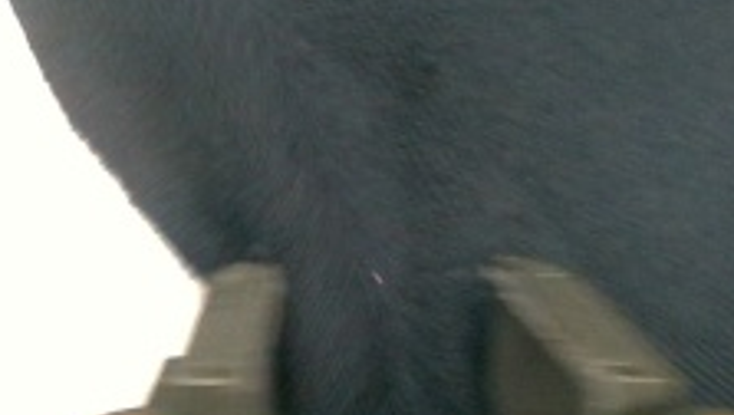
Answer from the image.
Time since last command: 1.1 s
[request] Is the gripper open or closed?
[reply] It's open.
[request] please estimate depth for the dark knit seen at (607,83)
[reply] 0.126 meters
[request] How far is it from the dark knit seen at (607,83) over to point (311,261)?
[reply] 0.062 meters
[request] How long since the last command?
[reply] 1.1 s
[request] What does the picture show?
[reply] A blurry close-up of dark bluish-grey fabric on a bright white background, with two gripper fingers at the bottom edge.
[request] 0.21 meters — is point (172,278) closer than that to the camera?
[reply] yep
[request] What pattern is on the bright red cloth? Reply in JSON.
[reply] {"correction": "The cloth is dark bluish-grey, not bright red", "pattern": "no clear printed pattern"}
